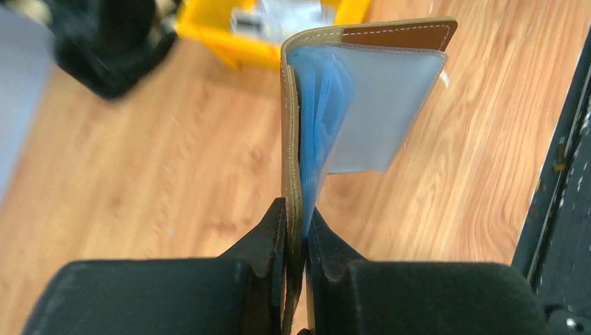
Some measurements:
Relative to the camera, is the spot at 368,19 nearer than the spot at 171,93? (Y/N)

Y

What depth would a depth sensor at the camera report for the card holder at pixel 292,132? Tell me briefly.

Roughly 0.108 m.

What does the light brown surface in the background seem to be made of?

Wood, or a wood-look laminate

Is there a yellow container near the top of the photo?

Yes, there is.

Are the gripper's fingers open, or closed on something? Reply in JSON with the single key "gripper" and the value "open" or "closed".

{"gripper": "closed"}

